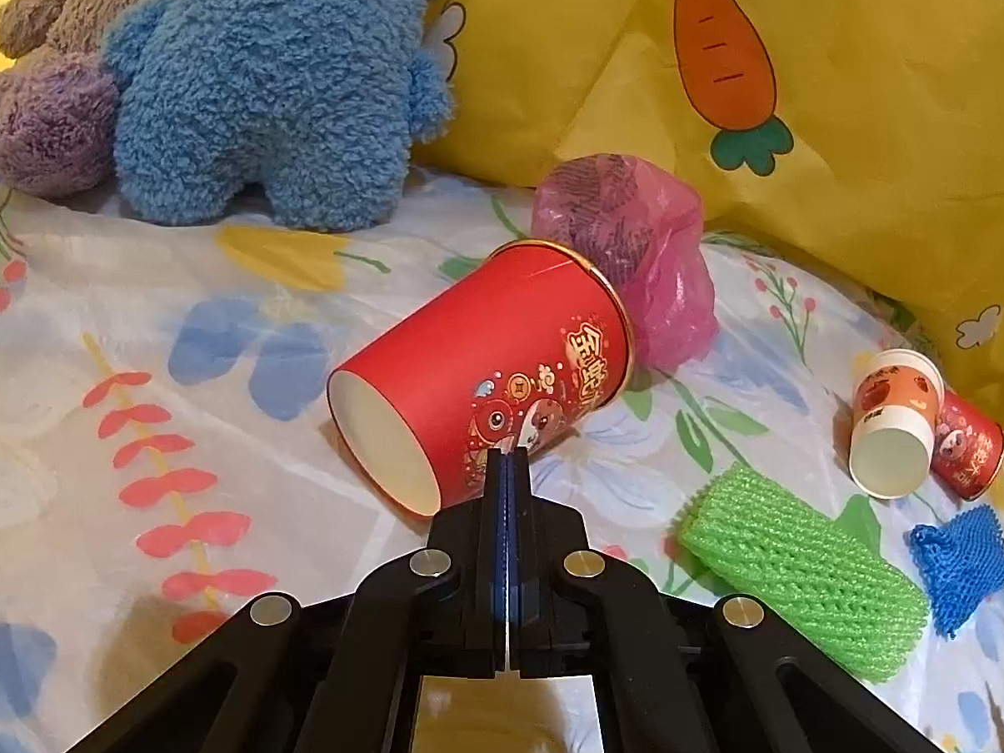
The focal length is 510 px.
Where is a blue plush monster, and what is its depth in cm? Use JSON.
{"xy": [285, 70], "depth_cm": 19.6}
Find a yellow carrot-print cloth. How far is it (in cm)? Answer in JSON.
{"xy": [771, 44], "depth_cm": 29.5}
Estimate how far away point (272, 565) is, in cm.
12.5
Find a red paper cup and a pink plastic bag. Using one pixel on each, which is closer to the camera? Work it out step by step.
Red paper cup: at (525, 345), depth ≈ 14.6 cm
Pink plastic bag: at (622, 213), depth ≈ 20.5 cm
Compare the depths: 14.6 < 20.5
Closer: red paper cup
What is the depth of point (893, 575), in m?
0.138
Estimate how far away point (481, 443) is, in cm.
13.3
